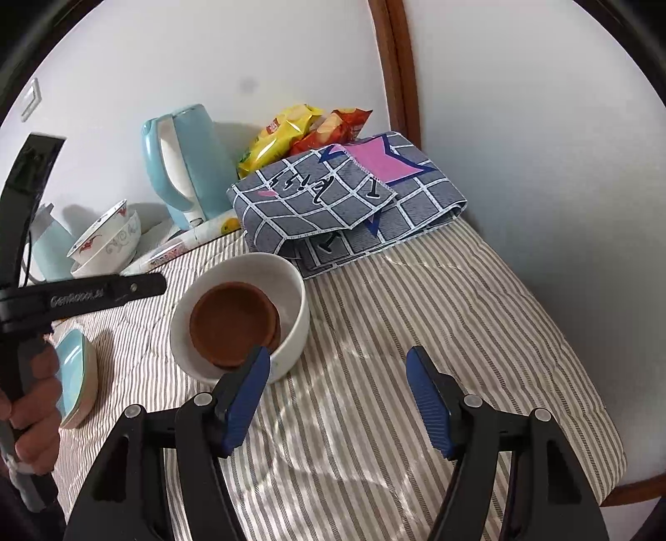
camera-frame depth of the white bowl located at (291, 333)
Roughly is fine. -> Close to 16 cm.
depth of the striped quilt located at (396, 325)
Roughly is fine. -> Close to 22 cm.
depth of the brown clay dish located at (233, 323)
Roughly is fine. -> Close to 20 cm.
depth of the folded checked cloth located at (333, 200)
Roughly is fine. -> Close to 30 cm.
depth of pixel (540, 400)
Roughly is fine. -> Close to 14 cm.
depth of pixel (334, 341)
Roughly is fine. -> Close to 22 cm.
